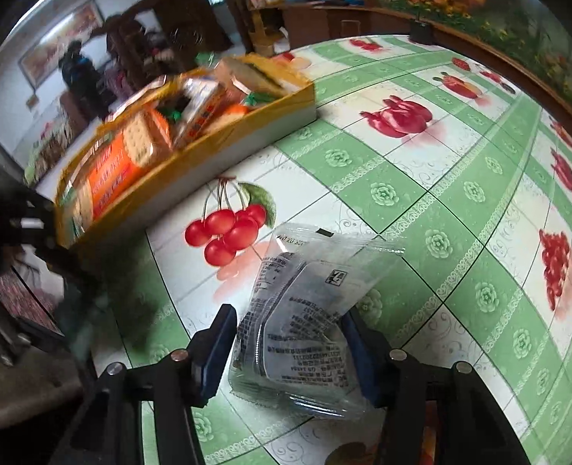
**Tell me if the surface at column 266, row 148 is nearer to the camera than 0.4 m. Reply YES or NO.**
YES

**Which sits further from the lens, the surface at column 250, row 286 or the surface at column 474, row 157?**
The surface at column 474, row 157

**Under 0.067 m from the camera, the yellow box seen at column 215, row 142? Reply YES or NO.**
NO

**From this vantage point, how far off is the surface at column 455, row 263 in meters?**
0.123 m

**Distance to the surface at column 462, row 150 exceeds distance to the surface at column 115, row 335 by how much in meters?**
0.031 m

**How far would I have to move to get from the surface at column 474, row 157 to the yellow box seen at column 215, row 142 in a straight line in meters?**
0.229 m

**Can you tell how far the surface at column 382, row 292 is from the camera in meters?**
0.124 m

